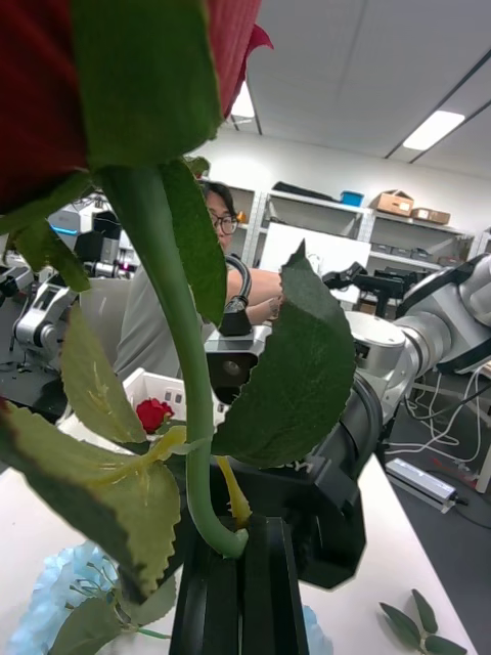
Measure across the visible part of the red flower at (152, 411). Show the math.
True size ≈ 5.6 cm
Edges: (143, 401), (161, 422)
Apparent size = √((161 - 143)² + (422 - 401)²) = 28 px
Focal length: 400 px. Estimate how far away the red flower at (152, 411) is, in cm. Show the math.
Distance from the camera = focal length × true size / apparent size = 400 × 5.6 / 28 = 80.0 cm
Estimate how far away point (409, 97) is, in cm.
357.5
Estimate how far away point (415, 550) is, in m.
0.685
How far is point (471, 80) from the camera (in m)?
3.101
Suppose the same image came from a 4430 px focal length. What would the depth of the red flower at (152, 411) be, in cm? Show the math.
Distance from the camera = focal length × true size / apparent size = 4430 × 5.6 / 28 = 886.0 cm
